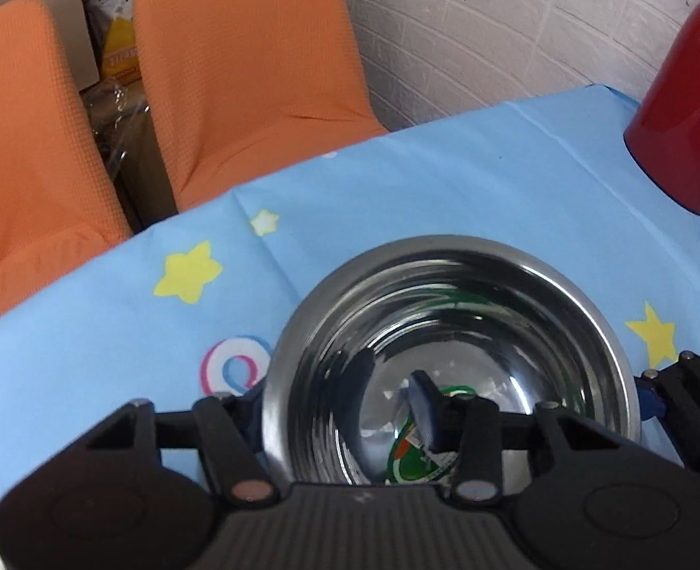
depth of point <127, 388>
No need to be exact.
About 0.15m.

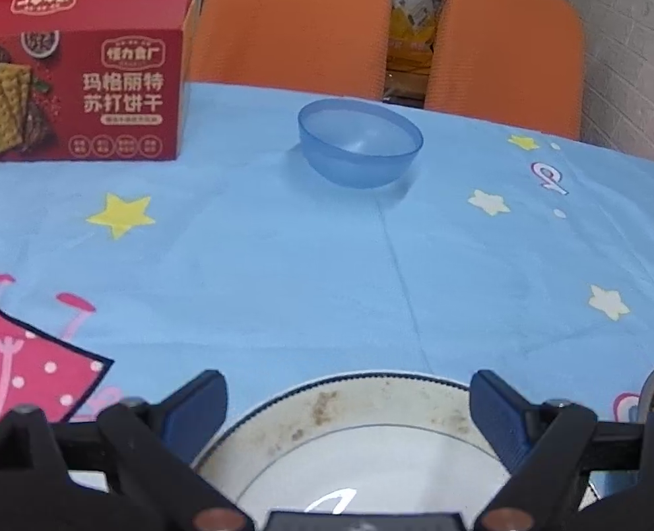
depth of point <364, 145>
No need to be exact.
About 0.42m.

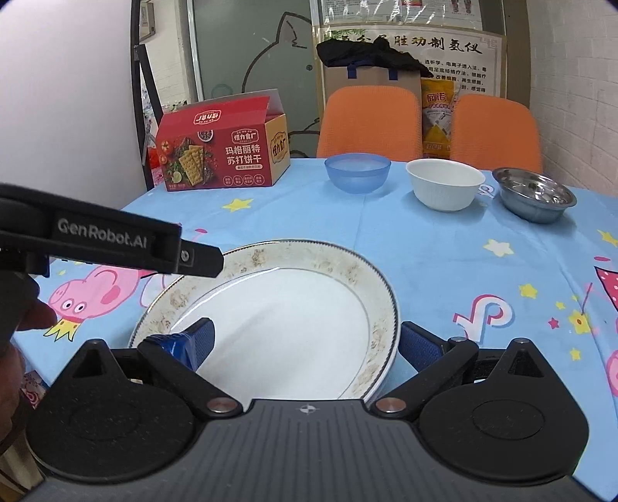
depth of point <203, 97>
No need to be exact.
About 1.55m.

